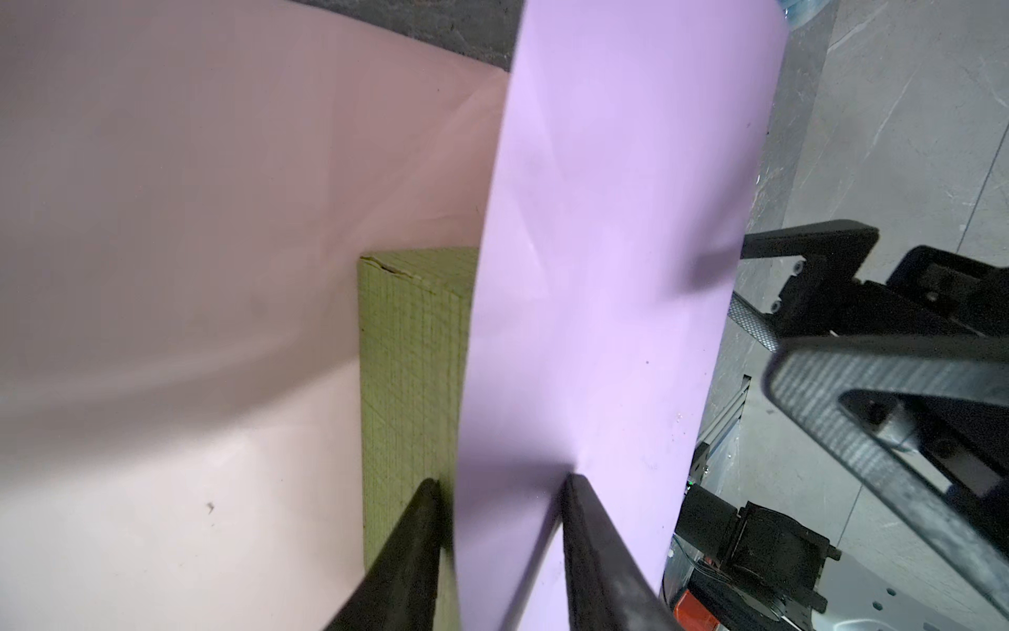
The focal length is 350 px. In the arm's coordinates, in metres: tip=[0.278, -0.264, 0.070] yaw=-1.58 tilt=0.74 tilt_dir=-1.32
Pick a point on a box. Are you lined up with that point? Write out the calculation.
Box: at (408, 382)
Spot straight below the gripper: (500, 503)
Gap right in the picture ≈ -0.011 m
Gap up in the picture ≈ 0.027 m
Picture right, in the arm's axes = (cos(yaw), sin(yaw)) = (cos(-1.58), sin(-1.58)) = (-0.009, -1.000)
Picture up, in the arm's axes = (-sin(yaw), cos(yaw)) = (1.000, -0.009)
Move = gap right × picture right + gap up × picture up = -0.011 × (-0.009, -1.000) + 0.027 × (1.000, -0.009) = (0.027, 0.011) m
Target = tip + move = (0.278, -0.264) + (0.027, 0.011) = (0.305, -0.253) m
Length of the move = √(0.027² + 0.011²) = 0.029 m
Lined up (within 0.02 m)? 0.029 ≥ 0.02, so no
